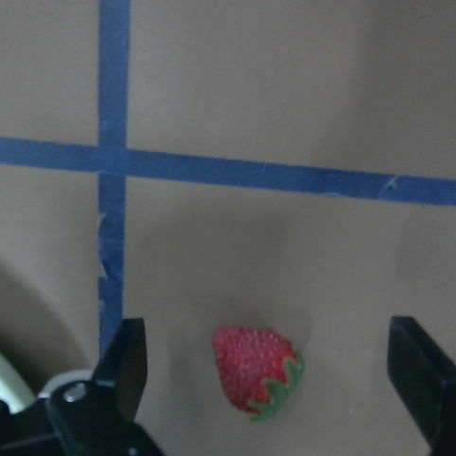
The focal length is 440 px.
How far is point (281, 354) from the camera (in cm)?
17.0
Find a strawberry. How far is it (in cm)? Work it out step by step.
Pixel: (259, 366)
Edge pixels: (212, 336), (289, 394)
Size in pixels = √((289 - 212)² + (394 - 336)²) = 96 px
True size ≈ 3.7 cm
Depth = focal length · true size / size in pixels = 440 · 3.7 / 96 = 17.0 cm
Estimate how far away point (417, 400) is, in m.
0.120
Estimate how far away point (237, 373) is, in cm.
16.7
